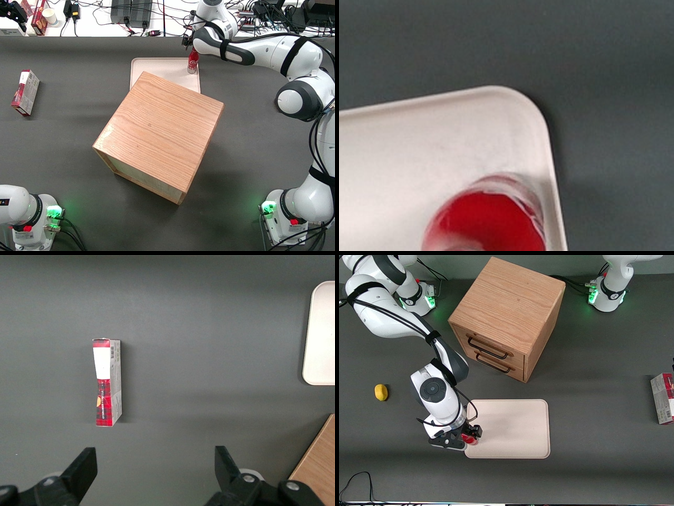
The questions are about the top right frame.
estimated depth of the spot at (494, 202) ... 8.0 inches
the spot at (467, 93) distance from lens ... 12.2 inches
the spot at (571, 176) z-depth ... 12.2 inches
